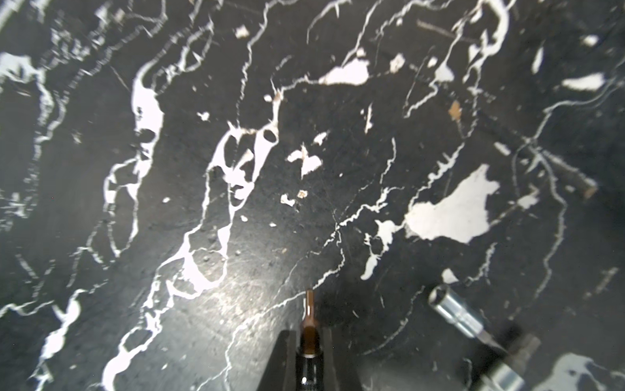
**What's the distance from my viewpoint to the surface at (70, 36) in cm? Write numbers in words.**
Fourteen centimetres

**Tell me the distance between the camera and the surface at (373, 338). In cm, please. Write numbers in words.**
Twelve centimetres

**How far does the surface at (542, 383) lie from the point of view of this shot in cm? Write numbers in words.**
Eleven centimetres

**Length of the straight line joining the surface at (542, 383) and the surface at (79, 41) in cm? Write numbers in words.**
Twenty-six centimetres

